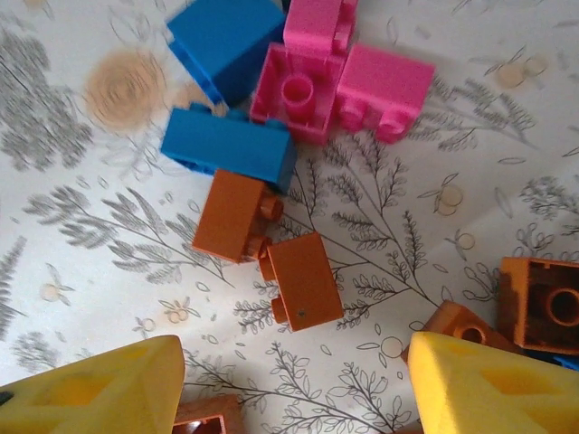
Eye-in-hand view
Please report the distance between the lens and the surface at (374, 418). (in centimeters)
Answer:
That's 14.6 cm.
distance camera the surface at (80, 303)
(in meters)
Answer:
Depth: 0.165 m.
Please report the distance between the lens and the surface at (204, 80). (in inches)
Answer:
Approximately 5.8 in.
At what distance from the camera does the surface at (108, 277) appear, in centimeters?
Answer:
Roughly 16.5 cm from the viewpoint.
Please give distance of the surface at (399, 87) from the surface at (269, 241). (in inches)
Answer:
approx 2.9 in
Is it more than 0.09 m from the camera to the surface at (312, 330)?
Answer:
yes
